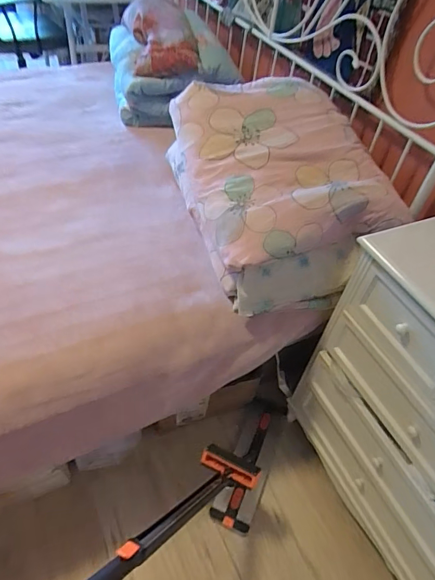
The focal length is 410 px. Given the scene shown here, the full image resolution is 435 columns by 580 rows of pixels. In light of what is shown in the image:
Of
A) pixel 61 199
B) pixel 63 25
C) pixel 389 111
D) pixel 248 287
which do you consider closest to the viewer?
pixel 248 287

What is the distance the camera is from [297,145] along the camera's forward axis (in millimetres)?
1028

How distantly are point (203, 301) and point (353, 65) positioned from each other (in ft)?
2.377

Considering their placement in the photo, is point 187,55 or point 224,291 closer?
point 224,291

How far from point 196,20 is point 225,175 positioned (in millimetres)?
982

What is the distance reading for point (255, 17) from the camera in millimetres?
1344

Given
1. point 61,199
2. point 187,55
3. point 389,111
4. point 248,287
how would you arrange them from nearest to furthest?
point 248,287, point 389,111, point 61,199, point 187,55

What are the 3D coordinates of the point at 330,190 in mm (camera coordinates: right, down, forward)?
(260, -228, 954)

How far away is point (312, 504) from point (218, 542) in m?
0.303

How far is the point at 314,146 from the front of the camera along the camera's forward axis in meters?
1.027

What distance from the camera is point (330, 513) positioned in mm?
1228

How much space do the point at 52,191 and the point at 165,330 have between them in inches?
23.48

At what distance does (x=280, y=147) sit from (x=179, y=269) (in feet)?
1.291

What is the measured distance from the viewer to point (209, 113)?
3.387 ft

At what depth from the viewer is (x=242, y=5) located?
1383mm

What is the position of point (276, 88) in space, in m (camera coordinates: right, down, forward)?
(0.155, -0.534, 1.100)

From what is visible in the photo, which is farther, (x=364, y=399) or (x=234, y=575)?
(x=234, y=575)

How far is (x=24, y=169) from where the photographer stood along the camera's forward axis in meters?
1.273

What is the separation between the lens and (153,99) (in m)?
1.394

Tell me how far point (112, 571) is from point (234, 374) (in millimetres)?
528

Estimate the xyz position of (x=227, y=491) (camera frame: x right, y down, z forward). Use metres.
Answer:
(0.030, 0.587, 1.208)

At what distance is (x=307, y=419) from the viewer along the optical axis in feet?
4.132

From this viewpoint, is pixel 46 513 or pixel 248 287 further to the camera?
pixel 46 513
